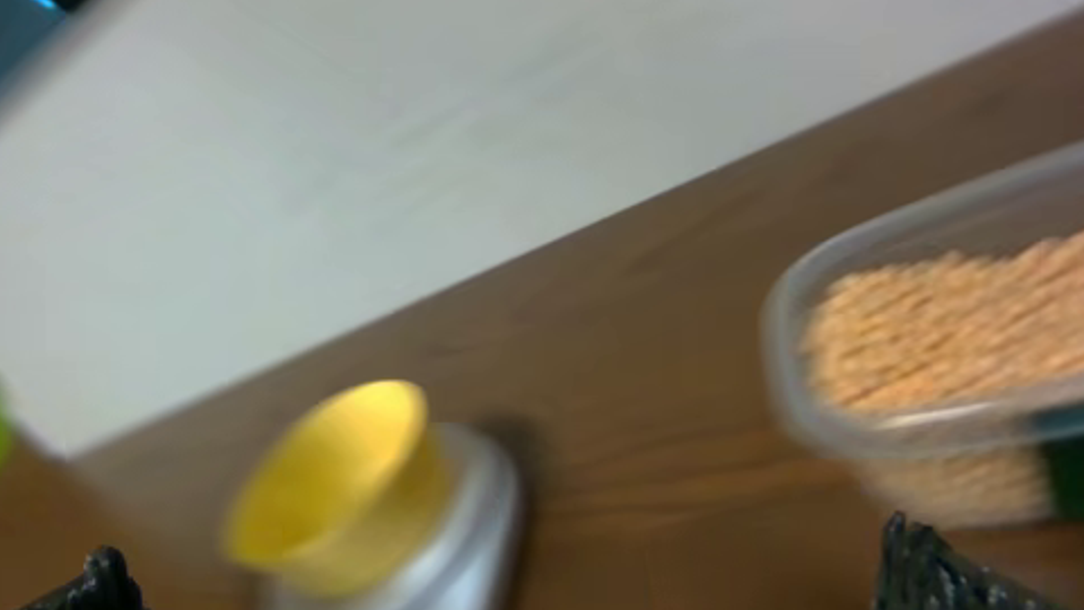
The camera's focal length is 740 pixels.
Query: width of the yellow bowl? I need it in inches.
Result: 4.0 inches
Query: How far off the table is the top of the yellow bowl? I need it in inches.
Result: 3.5 inches
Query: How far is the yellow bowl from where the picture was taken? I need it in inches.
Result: 16.2 inches
